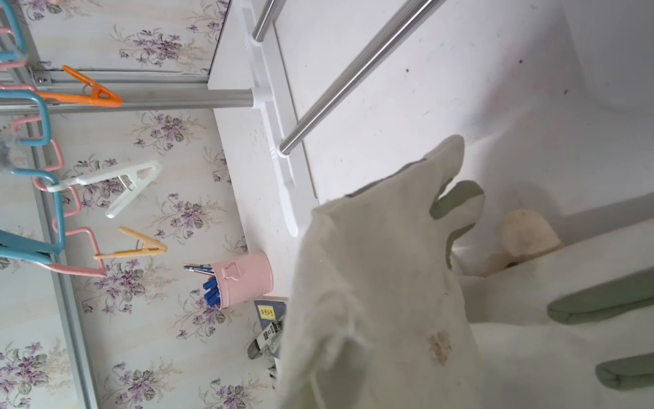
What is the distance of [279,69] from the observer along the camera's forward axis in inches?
19.39

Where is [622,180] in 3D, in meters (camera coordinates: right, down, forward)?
(0.164, -0.011, 0.195)

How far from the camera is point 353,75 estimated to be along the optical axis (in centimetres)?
36.8

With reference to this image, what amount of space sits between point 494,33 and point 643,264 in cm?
16.1

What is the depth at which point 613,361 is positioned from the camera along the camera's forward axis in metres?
0.18

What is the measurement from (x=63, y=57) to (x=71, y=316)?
0.51m

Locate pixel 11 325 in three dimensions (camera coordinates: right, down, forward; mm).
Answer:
(-632, 225, 591)

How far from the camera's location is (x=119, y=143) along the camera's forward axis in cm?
77.0

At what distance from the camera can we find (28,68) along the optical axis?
652 mm

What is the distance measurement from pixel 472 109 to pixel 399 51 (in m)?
0.09

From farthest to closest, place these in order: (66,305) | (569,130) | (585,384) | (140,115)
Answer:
1. (140,115)
2. (66,305)
3. (569,130)
4. (585,384)

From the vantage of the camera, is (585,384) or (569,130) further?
(569,130)

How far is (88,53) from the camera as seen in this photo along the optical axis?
2.277 ft

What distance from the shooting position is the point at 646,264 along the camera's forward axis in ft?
0.56

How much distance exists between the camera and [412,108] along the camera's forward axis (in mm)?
310

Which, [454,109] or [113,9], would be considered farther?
[113,9]

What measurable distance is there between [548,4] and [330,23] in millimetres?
232
